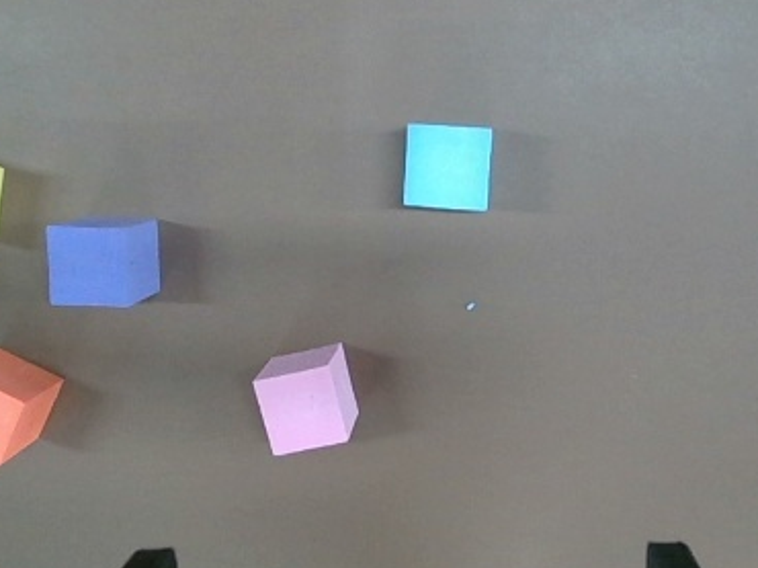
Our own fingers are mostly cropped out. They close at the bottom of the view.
How far in the gripper's pointing direction does the small matte purple foam cube at <304, 388> lie beyond the fingertips (millimeters)? Leave out the unit.

419

Give the horizontal offset in the image from the fingertips to the small matte purple foam cube at <304, 388>. I need it in millimeters. Leave out the unit. Use signs: + is right.

-105

